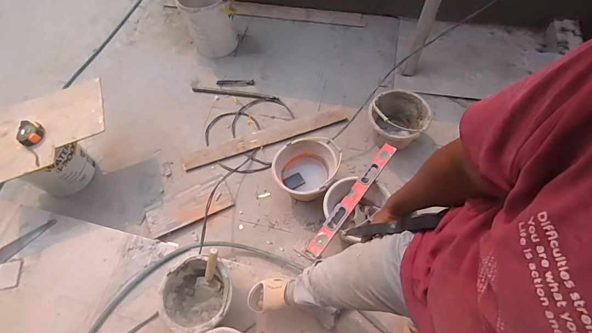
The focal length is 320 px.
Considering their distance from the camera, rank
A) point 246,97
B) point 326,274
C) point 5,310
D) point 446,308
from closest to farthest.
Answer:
1. point 446,308
2. point 326,274
3. point 5,310
4. point 246,97

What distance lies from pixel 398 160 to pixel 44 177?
1.696 metres

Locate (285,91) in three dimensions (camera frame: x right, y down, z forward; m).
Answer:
(-0.059, -0.419, 1.764)

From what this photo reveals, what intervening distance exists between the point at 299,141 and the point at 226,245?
552 millimetres

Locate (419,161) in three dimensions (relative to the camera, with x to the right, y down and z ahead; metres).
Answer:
(0.607, -0.027, 1.622)

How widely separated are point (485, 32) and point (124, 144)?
2186 mm

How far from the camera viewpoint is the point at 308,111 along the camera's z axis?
171.2 centimetres

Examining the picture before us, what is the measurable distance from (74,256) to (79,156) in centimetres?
47.1

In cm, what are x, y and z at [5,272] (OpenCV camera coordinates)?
(-120.9, 43.9, 128.1)

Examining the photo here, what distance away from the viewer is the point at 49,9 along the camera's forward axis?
185.3 centimetres

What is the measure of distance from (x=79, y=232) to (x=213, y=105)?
2.895 feet

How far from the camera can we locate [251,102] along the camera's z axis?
174.3 cm

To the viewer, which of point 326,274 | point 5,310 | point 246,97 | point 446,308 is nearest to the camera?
point 446,308

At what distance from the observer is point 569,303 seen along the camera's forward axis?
20.7 centimetres

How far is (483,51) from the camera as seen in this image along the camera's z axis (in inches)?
75.39

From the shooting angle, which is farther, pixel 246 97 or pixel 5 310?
pixel 246 97

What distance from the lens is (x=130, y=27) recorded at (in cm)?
199.4

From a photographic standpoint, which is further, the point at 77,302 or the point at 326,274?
the point at 77,302

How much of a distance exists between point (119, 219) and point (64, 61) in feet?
3.899

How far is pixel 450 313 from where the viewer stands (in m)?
0.400

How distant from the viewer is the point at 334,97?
5.778ft

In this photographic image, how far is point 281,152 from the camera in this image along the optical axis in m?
1.427

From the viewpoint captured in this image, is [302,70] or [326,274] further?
[302,70]
